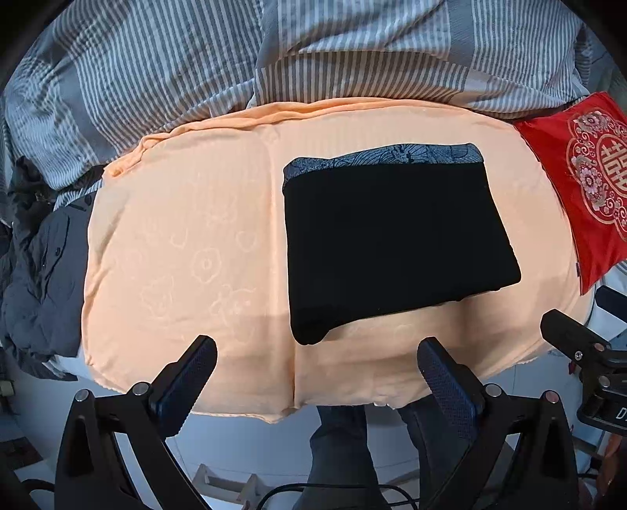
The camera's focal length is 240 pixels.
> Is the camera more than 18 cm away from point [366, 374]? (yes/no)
yes
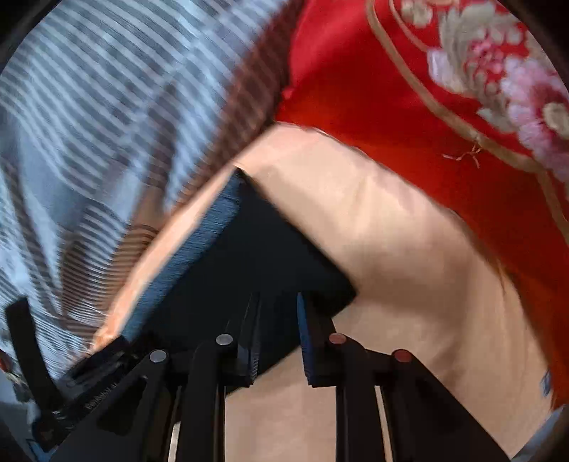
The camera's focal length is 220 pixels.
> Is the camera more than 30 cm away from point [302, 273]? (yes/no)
no
